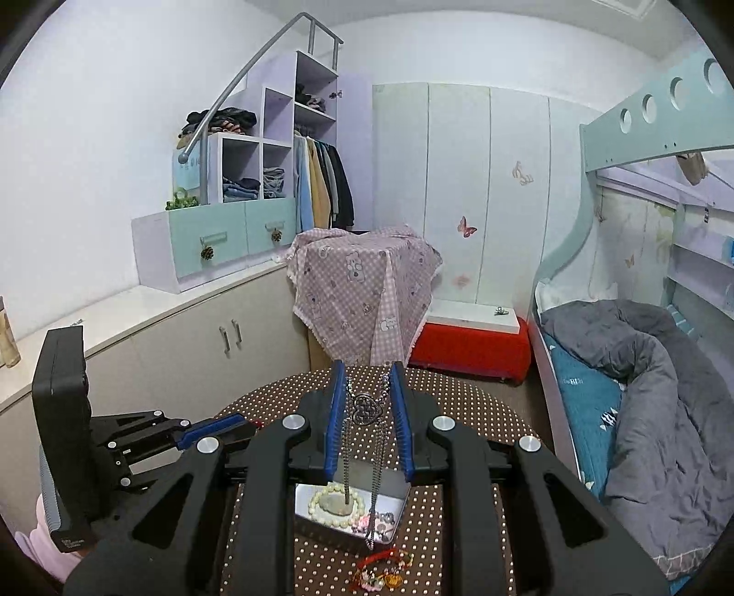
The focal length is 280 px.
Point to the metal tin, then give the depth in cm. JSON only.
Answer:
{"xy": [399, 502], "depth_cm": 28.3}

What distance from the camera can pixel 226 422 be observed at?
174mm

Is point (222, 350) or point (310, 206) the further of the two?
point (310, 206)

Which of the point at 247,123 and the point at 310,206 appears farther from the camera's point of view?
the point at 310,206

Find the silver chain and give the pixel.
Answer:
(365, 411)

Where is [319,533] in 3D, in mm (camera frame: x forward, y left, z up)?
(214, 47, -242)

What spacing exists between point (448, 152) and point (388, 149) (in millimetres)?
381

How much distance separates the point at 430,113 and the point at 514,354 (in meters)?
1.535

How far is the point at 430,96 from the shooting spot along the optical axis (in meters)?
1.419

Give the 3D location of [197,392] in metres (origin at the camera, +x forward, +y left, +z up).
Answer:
(0.815, 0.580, -0.323)

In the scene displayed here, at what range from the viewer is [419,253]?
1471mm

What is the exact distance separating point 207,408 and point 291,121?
1366 millimetres

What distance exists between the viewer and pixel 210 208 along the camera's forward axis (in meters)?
0.888

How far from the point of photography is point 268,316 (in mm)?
1156

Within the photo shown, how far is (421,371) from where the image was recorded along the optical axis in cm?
55.6

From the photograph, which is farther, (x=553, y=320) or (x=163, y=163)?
(x=553, y=320)

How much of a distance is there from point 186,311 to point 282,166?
0.912 meters

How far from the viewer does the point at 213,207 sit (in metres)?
0.902

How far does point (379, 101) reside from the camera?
1.531 metres
